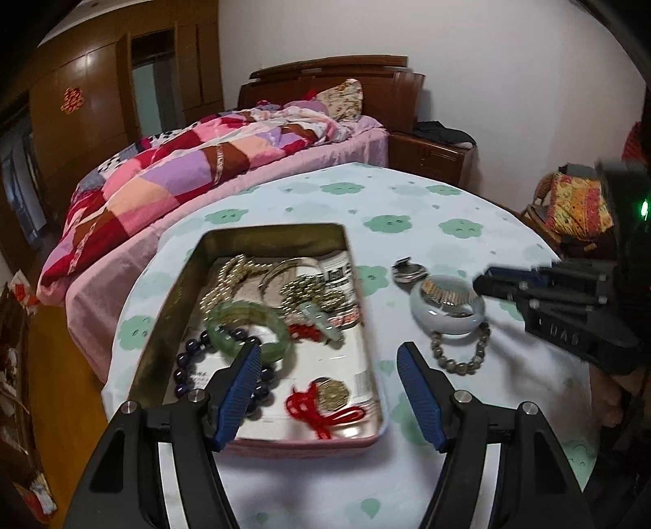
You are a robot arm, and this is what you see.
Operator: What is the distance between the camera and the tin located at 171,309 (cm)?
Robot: 17.0 cm
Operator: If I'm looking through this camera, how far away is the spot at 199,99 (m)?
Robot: 2.317 m
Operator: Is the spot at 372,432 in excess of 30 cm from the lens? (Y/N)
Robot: N
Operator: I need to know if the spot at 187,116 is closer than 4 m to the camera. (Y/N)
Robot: Y
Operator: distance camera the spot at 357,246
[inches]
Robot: 11.5 in
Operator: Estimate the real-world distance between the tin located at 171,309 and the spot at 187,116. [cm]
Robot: 344.5 cm
